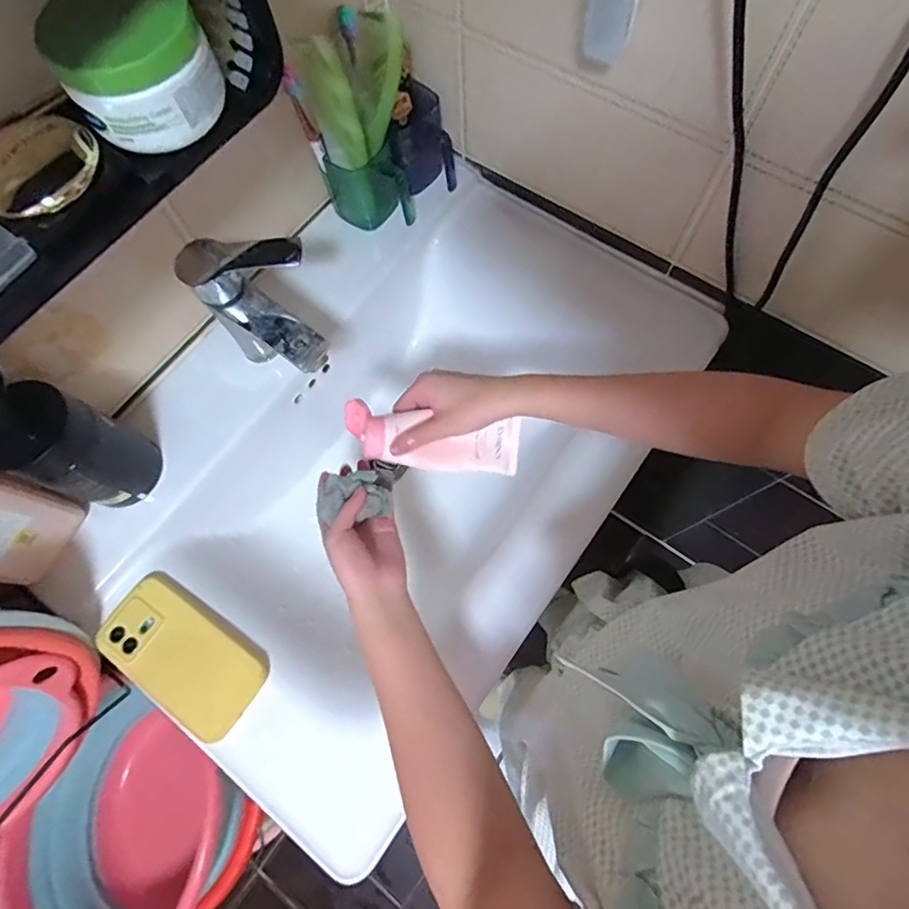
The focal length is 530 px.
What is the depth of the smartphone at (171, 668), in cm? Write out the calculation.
Edges: (117, 604), (246, 709)
Physical size across the view ≈ 16.5 cm
Apparent size = √((246 − 117)² + (709 − 604)²) = 166 px
Depth = focal length × physical size ÷ apparent size = 530 × 16.5 ÷ 166 = 52.7 cm
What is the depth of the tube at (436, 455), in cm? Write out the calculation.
Edges: (345, 427), (518, 446)
Physical size across the view ≈ 16.4 cm
Apparent size = √((518 − 345)² + (446 − 427)²) = 174 px
Depth = focal length × physical size ÷ apparent size = 530 × 16.4 ÷ 174 = 50.0 cm
